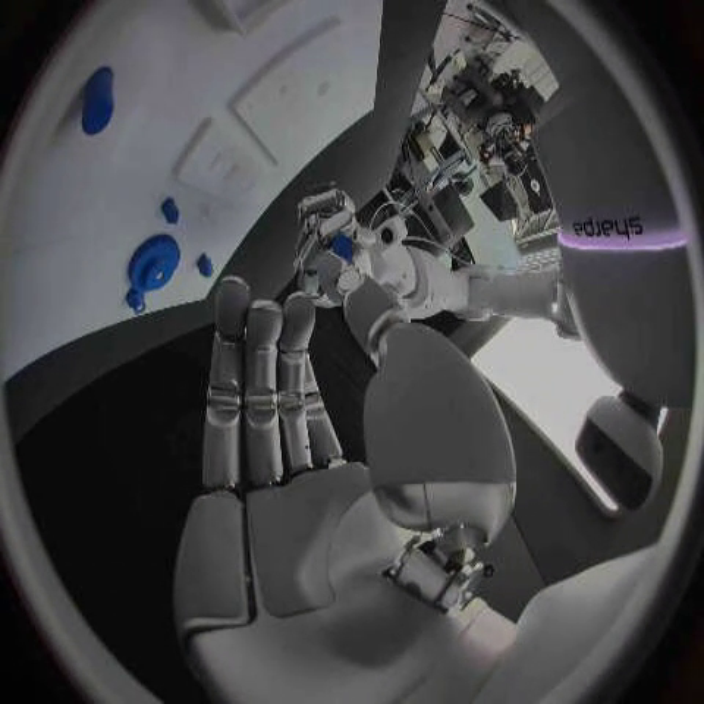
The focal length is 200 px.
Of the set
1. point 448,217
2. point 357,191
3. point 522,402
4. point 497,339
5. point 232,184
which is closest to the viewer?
point 232,184

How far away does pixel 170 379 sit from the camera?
0.54m

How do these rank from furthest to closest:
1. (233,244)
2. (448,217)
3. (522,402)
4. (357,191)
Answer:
(522,402) → (448,217) → (357,191) → (233,244)

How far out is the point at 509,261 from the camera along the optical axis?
7.487 feet

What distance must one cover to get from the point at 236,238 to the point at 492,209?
10.451 feet

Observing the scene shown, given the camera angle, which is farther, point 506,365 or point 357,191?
point 506,365

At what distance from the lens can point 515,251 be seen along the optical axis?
221.9 centimetres

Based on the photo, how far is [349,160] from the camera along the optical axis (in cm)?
31.3

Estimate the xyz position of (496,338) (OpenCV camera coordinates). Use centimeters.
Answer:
(192.6, -14.7, 211.5)

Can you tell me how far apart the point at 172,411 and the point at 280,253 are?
1.798 ft

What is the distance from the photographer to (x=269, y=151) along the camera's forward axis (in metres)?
0.16

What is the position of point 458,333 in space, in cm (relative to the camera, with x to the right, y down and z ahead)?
(172.4, -23.0, 276.6)

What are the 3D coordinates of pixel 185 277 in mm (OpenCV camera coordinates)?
(-227, -85, 220)

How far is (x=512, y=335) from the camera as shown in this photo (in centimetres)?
190.3

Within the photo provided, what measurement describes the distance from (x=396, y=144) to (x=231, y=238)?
1.327ft

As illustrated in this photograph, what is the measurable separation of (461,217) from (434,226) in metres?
0.19

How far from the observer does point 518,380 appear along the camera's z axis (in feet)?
5.40

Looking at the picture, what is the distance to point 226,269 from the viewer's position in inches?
12.24

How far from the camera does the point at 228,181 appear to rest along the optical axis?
0.505ft

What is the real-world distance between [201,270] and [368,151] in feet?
1.17

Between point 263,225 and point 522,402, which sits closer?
point 263,225

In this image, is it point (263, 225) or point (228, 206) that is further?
point (263, 225)

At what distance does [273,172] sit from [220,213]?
77 mm
